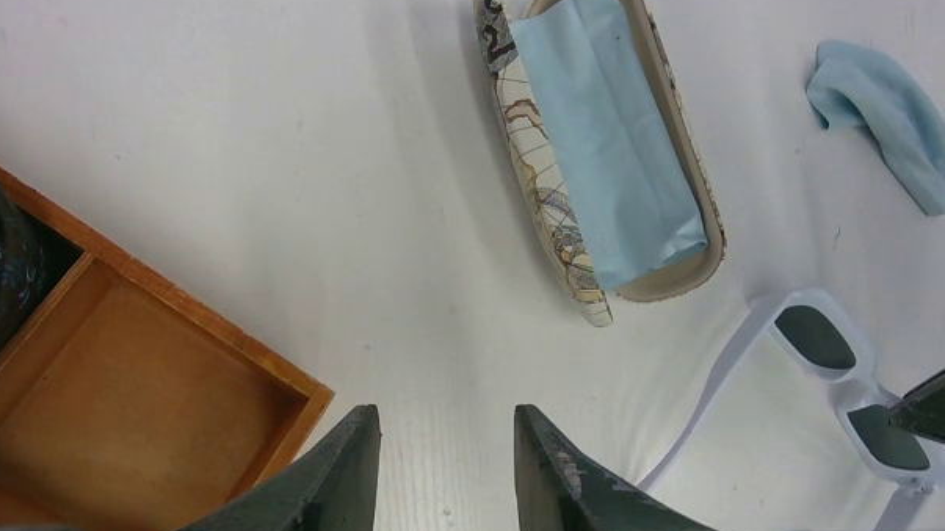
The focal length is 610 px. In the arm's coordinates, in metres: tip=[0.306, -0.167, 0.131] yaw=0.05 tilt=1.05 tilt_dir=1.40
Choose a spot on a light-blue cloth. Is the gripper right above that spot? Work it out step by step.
Light-blue cloth: at (626, 184)
Where the gripper would land: (348, 420)
Error right in the image ~ 0.127 m
Error up in the image ~ 0.111 m
Image right, in the arm's axes = (cos(yaw), sin(yaw)) = (cos(0.05), sin(0.05)) = (0.999, 0.050)
Image up, in the arm's axes = (-sin(yaw), cos(yaw)) = (-0.050, 0.999)
Move = error right * image right + error up * image up = 0.127 * (0.999, 0.050) + 0.111 * (-0.050, 0.999) = (0.121, 0.117) m
Target = tip + move = (0.306, -0.167) + (0.121, 0.117) = (0.427, -0.050) m
Distance to move = sqrt(0.121**2 + 0.117**2) = 0.168 m
Lined up (within 0.02 m)? 0.168 >= 0.02, so no
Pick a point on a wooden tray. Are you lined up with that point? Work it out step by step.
Wooden tray: at (127, 411)
Where the gripper would land: (348, 420)
Error right in the image ~ -0.084 m
Error up in the image ~ 0.003 m
Image right, in the arm's axes = (cos(yaw), sin(yaw)) = (cos(0.05), sin(0.05)) = (0.999, 0.050)
Image up, in the arm's axes = (-sin(yaw), cos(yaw)) = (-0.050, 0.999)
Move = error right * image right + error up * image up = -0.084 * (0.999, 0.050) + 0.003 * (-0.050, 0.999) = (-0.084, -0.001) m
Target = tip + move = (0.306, -0.167) + (-0.084, -0.001) = (0.222, -0.168) m
Distance to move = sqrt((-0.084)**2 + (-0.001)**2) = 0.084 m
Lined up (within 0.02 m)? 0.084 >= 0.02, so no
